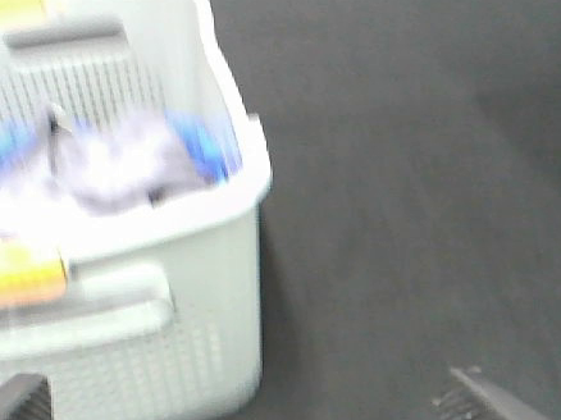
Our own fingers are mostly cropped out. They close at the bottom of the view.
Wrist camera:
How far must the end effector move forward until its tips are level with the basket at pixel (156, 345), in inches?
9.5in
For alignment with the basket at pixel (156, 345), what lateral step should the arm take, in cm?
Left by 5.0cm
